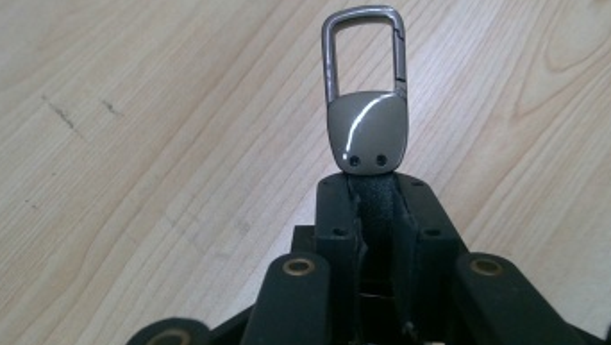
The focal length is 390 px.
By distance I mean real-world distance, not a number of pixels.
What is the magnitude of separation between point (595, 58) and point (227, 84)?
0.175m

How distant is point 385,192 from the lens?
112 mm

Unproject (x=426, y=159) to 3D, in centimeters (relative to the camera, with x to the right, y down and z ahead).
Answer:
(5.5, -0.6, 17.3)

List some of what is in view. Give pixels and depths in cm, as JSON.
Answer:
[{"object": "metal key clip", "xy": [365, 104], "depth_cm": 11.0}]

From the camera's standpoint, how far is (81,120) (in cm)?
21.4

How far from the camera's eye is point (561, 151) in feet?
0.532

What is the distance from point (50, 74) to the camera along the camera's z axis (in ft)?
0.738

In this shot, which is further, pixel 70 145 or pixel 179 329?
pixel 70 145

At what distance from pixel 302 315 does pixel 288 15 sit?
178 mm

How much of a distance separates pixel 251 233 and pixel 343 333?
0.104m

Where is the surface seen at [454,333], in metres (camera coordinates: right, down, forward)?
(0.029, 0.031, 0.073)

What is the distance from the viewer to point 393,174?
4.63 inches

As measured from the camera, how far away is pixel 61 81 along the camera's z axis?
0.730 ft

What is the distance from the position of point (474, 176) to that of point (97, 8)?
0.225 metres

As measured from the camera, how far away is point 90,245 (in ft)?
0.637

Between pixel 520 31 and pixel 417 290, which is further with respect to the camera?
pixel 520 31

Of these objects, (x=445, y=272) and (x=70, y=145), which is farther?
(x=70, y=145)

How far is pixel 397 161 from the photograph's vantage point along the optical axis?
11.5cm
